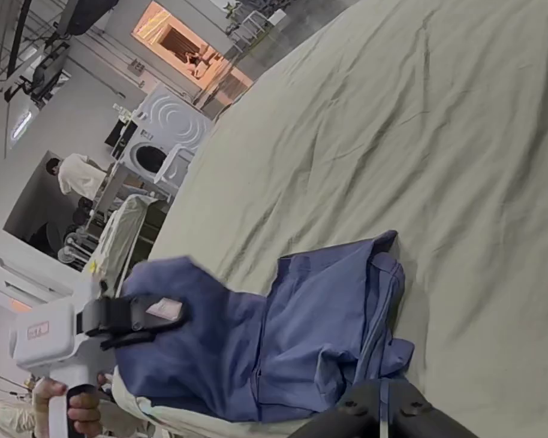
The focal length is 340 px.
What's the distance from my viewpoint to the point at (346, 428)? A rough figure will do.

7 cm

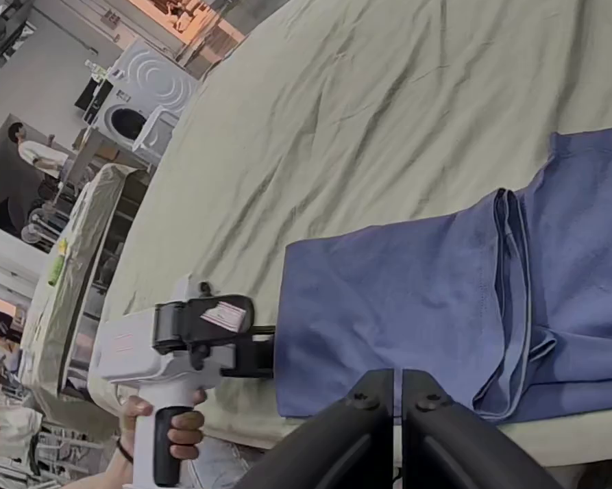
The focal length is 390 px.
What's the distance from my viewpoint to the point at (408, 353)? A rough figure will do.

27 cm

